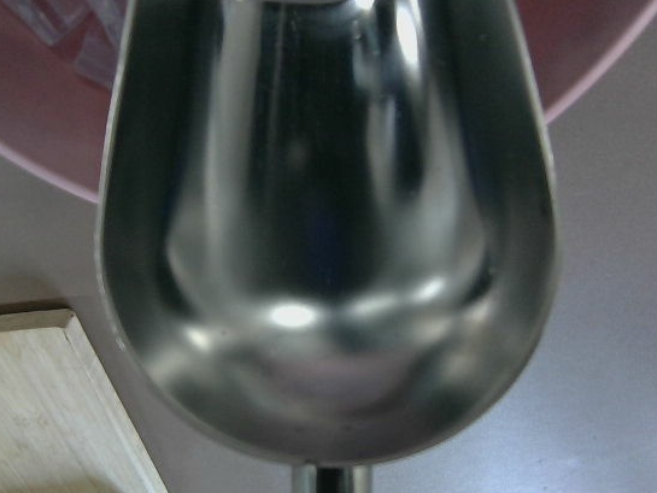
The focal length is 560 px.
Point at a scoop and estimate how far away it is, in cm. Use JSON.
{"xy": [328, 239], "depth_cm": 13.4}
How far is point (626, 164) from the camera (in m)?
0.245
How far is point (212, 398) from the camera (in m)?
0.129
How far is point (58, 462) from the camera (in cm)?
36.7
